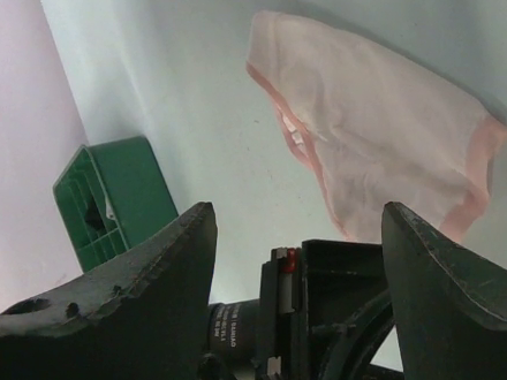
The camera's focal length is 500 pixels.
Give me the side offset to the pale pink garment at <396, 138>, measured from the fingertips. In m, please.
right: 0.068 m
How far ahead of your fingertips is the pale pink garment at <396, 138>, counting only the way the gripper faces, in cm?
14.9 cm
